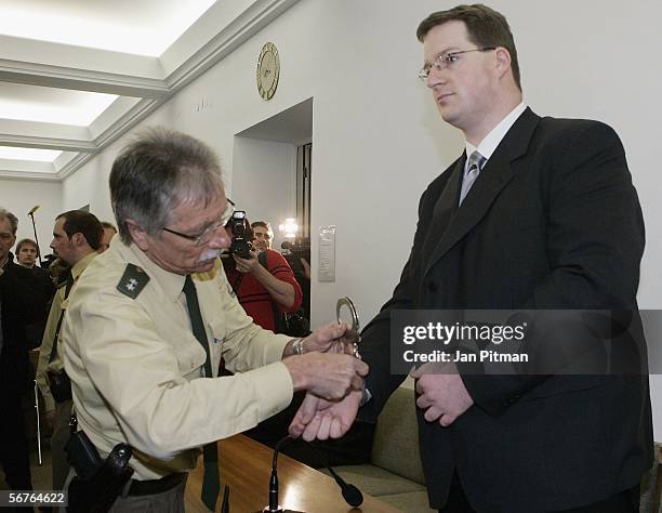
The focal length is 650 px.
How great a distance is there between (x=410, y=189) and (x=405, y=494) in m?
1.65

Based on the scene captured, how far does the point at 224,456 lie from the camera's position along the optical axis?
88.7 inches

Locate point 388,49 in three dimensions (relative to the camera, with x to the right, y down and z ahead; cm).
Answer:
(35, -124, 391)

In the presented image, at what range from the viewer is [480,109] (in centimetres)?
155

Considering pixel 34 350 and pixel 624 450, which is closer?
pixel 624 450

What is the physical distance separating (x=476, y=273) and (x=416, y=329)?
27cm

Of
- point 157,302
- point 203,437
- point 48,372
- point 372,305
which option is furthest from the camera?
point 372,305

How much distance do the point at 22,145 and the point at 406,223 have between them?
8.86 metres

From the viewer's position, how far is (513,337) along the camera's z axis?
4.18 feet

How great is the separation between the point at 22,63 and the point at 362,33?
4430 mm

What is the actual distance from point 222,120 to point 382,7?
9.10ft

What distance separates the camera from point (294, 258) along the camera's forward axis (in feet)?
16.6

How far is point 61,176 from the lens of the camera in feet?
45.5

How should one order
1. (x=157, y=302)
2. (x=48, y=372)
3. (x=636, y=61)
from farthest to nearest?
1. (x=48, y=372)
2. (x=636, y=61)
3. (x=157, y=302)

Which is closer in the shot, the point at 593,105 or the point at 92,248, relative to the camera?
the point at 593,105

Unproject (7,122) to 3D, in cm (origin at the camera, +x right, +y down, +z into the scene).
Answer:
(-511, -211, 1030)

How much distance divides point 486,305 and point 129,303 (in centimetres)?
74

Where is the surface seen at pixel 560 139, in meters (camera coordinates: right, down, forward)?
(0.48, -0.25, 1.37)

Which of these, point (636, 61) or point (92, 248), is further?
point (92, 248)

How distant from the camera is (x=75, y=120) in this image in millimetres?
10969

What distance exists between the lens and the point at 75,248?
3.62 m

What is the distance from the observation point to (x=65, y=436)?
2896 mm

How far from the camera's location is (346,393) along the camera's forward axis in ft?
4.84
